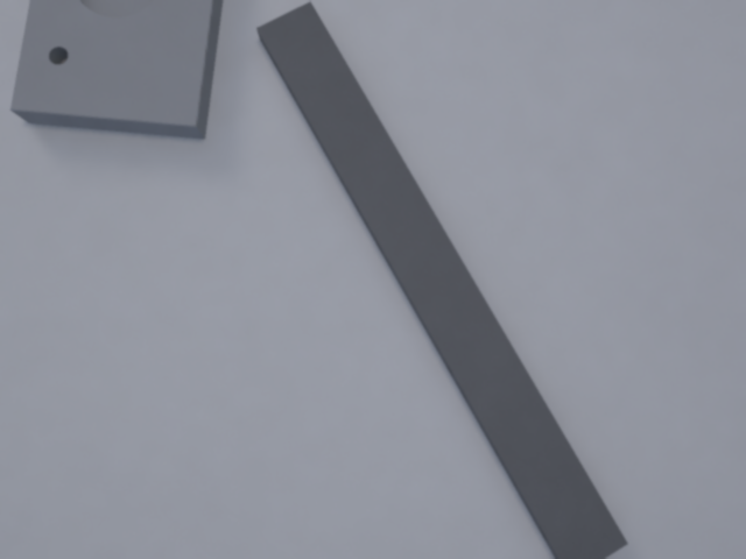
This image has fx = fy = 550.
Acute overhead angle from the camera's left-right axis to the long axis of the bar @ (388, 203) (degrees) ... 61 degrees
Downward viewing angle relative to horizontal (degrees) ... 82 degrees
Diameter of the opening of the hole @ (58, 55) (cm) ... 0.9 centimeters
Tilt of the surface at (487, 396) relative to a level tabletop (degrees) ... 0 degrees
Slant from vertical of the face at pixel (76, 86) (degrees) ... 90 degrees
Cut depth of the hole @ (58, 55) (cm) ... 1.0 centimeters
